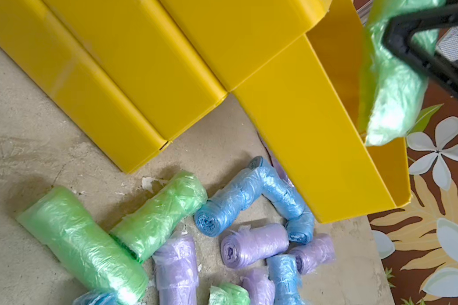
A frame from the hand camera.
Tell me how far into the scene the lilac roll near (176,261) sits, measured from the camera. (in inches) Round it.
11
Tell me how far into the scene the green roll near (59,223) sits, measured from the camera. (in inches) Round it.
8
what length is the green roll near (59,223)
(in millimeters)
102
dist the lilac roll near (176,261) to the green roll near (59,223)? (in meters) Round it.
0.10
